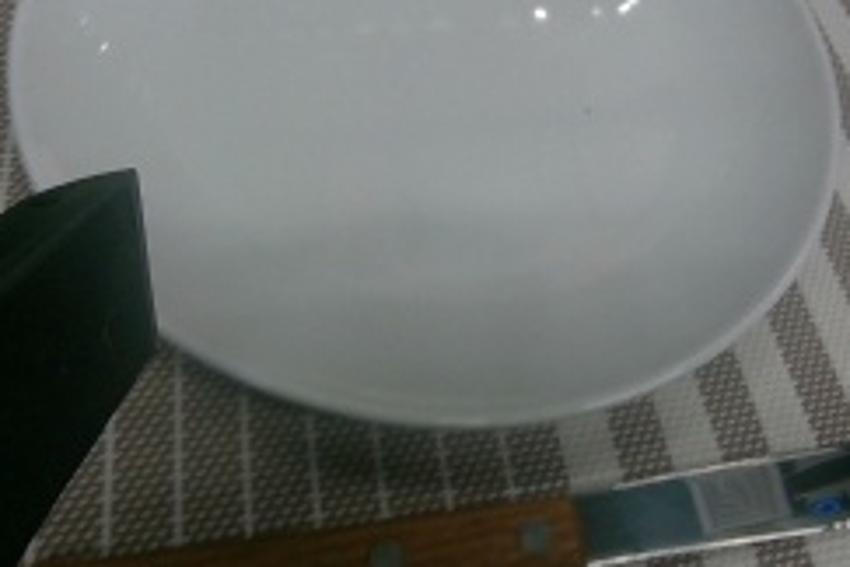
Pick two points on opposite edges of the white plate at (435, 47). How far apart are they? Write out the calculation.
Real span ≈ 19.4 cm
Edge pixels: (12, 105), (834, 105)
Span in pixels = 834 - 12 = 822 px
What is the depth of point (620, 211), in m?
0.185
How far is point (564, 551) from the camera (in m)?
0.138
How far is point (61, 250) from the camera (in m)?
0.070
